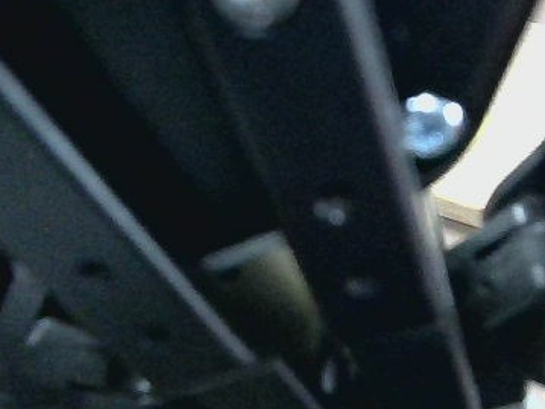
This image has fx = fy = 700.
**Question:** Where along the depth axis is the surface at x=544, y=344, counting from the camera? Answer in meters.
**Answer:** That's 0.09 meters.

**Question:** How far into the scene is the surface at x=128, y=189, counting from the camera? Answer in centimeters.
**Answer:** Approximately 8 centimeters.

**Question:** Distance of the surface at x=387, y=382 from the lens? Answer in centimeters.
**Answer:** 9 centimeters or so.

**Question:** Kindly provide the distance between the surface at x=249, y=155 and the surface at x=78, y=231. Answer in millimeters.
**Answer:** That's roughly 19 millimeters.

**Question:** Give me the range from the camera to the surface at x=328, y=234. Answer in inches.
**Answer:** The depth is 3 inches.

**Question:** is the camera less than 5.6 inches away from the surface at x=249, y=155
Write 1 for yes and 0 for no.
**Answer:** 1

